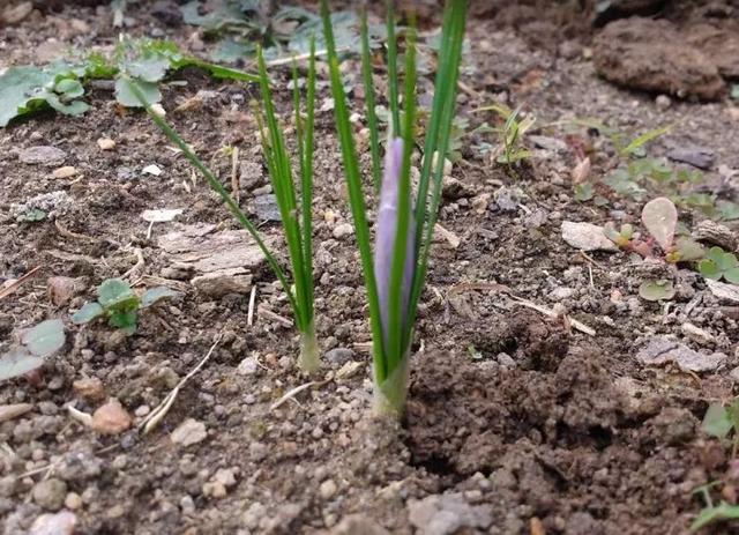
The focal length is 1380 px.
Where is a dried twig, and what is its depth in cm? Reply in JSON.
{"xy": [173, 394], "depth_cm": 34.1}
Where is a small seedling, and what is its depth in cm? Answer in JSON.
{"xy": [283, 195], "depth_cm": 32.2}
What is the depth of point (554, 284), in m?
0.399
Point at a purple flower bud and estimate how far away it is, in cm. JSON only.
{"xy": [390, 232], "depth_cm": 30.6}
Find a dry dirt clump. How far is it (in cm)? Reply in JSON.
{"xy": [655, 59], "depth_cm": 56.5}
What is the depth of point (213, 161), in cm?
44.8
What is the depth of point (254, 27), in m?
0.533
